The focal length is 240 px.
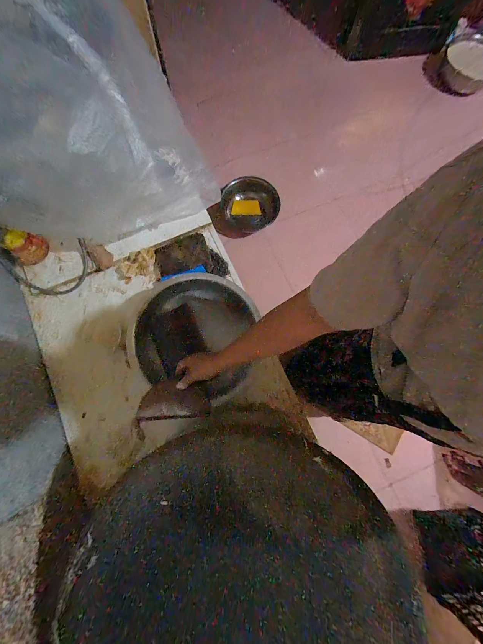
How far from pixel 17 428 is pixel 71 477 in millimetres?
168

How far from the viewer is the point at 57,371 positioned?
26.56 inches

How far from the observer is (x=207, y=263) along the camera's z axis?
72.3cm

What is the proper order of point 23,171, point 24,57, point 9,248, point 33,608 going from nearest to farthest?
point 33,608
point 24,57
point 23,171
point 9,248

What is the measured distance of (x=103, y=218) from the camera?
0.684 m

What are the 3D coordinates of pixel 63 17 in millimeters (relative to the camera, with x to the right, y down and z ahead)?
(-360, -612, 483)

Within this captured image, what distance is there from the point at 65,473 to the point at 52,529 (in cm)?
10.9

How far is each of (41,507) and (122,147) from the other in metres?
0.812

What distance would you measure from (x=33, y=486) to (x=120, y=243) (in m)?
0.628

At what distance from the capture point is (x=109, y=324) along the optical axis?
727 millimetres

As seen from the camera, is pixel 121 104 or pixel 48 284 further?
pixel 48 284

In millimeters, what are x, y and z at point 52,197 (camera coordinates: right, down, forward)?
(-493, -324, 624)

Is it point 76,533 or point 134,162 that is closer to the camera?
point 76,533

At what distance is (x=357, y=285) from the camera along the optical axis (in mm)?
334

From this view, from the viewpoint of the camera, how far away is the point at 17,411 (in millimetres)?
573

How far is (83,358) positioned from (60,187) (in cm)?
45.7

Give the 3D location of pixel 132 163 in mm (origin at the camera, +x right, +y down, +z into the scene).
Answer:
(-276, -401, 610)

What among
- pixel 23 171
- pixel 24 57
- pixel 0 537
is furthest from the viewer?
pixel 23 171

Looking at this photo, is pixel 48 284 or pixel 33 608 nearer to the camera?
pixel 33 608

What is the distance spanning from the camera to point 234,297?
2.017ft

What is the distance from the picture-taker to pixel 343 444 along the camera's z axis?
115.7cm

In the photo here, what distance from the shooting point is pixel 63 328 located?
708mm

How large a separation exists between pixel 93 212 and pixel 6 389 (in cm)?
50.5
